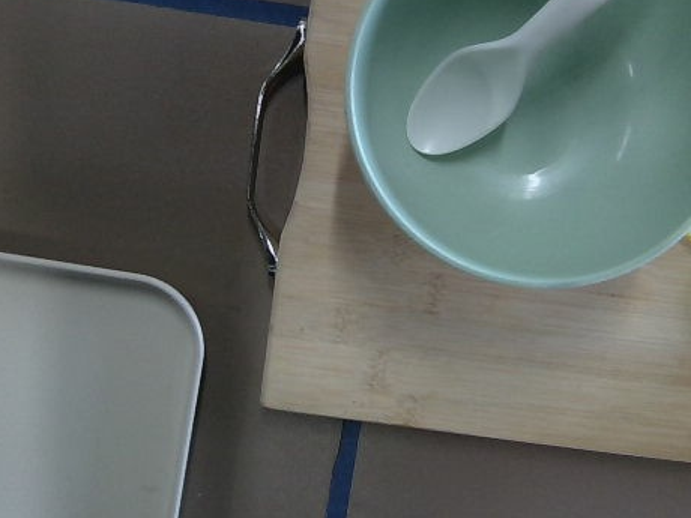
1. Work out how far the spot at column 125, row 485 is from the camera's viewpoint.
33.9 centimetres
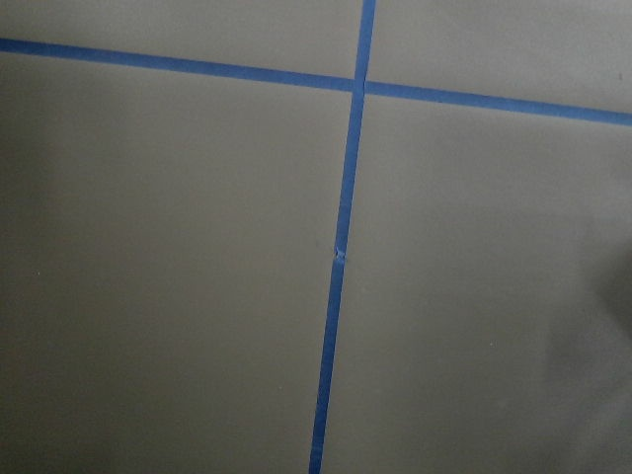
2. Work out how far the spot at column 614, row 245 is from the camera's viewpoint.
37.5 centimetres
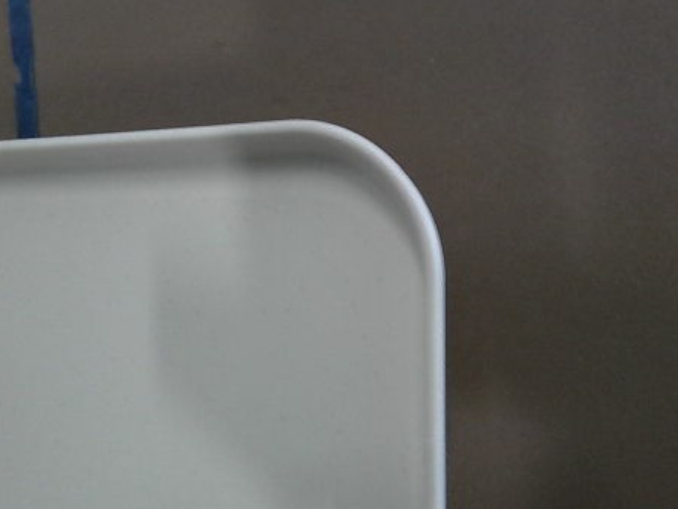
3. Work out how far the spot at column 359, row 246 is from the camera's viewpoint.
18.4 centimetres
